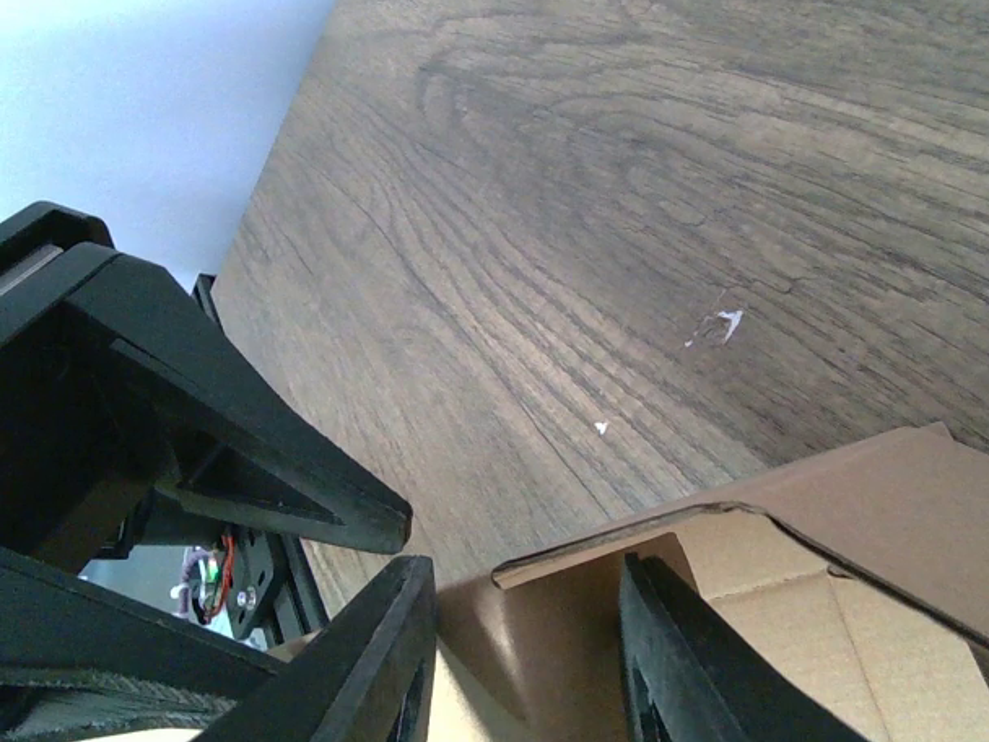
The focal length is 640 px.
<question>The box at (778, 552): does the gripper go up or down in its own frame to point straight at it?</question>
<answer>Down</answer>
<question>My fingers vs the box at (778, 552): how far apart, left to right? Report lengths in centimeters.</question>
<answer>7.5 centimeters right</answer>
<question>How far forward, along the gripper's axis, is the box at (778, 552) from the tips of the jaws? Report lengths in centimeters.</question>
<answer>Around 7.6 centimeters</answer>
